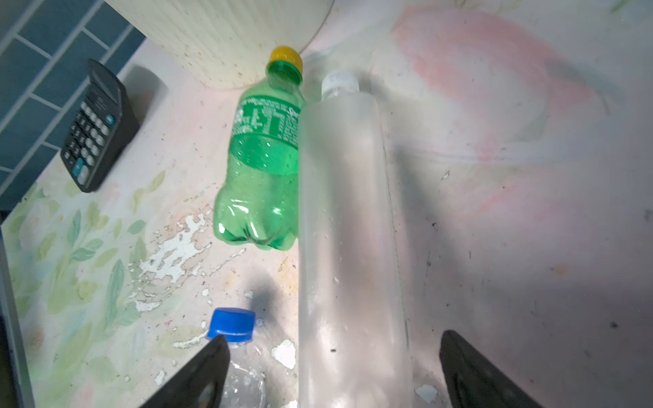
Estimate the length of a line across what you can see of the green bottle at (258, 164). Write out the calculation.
Actual span ≈ 12.1 cm
Edges: (254, 243), (263, 79)
Span in the image = √((263 - 254)² + (243 - 79)²) = 164 px
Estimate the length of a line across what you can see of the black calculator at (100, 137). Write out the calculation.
Actual span ≈ 14.1 cm
Edges: (84, 191), (118, 79)
Span in the image = √((118 - 84)² + (191 - 79)²) = 117 px
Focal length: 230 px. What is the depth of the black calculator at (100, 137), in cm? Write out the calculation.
Depth = focal length × actual span / span in the image = 230 × 14.1 / 117 = 27.7 cm
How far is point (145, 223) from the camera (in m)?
0.26
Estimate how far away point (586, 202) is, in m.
0.14
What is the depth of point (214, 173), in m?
0.25
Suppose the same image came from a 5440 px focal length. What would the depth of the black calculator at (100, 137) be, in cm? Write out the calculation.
Depth = focal length × actual span / span in the image = 5440 × 14.1 / 117 = 655.6 cm
